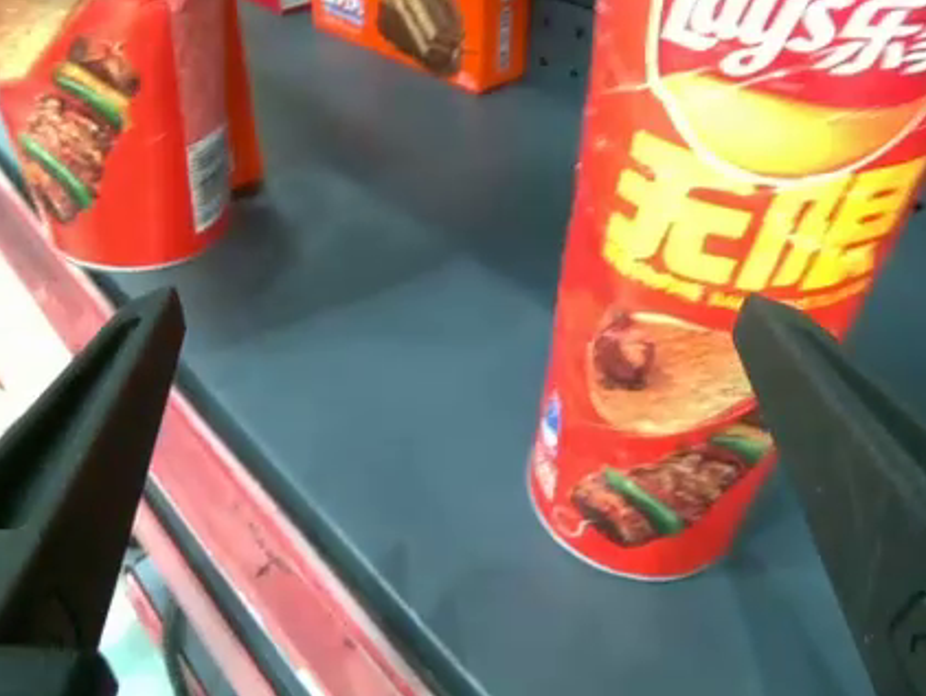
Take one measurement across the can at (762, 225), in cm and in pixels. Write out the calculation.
Physical span ≈ 6.2 cm
Edge pixels: (583, 135), (871, 281)
Span in pixels = √((871 − 583)² + (281 − 135)²) = 323 px
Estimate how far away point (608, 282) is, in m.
0.153
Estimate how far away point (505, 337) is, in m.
0.287
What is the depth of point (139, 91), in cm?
23.5
